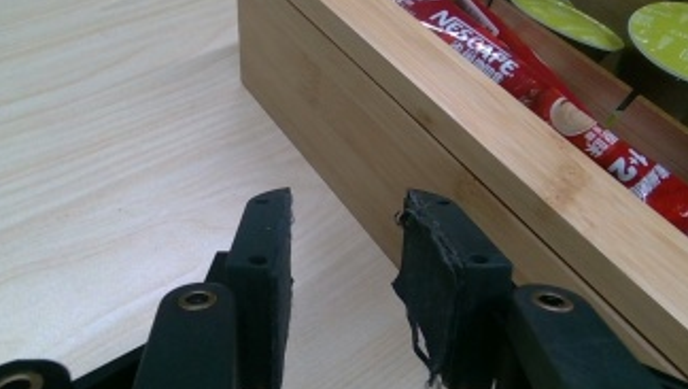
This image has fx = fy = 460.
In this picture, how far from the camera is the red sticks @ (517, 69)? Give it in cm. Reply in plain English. The estimated depth of the red sticks @ (517, 69) from the camera is 16.5 centimetres.
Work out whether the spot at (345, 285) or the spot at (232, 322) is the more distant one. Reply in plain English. As for the spot at (345, 285) and the spot at (232, 322), the farther away is the spot at (345, 285).
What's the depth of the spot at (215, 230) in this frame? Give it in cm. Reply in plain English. The spot at (215, 230) is at a depth of 20.3 centimetres.
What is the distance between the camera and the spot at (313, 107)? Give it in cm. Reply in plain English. The spot at (313, 107) is at a depth of 20.4 centimetres.
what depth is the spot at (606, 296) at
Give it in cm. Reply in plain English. The estimated depth of the spot at (606, 296) from the camera is 12.2 centimetres.
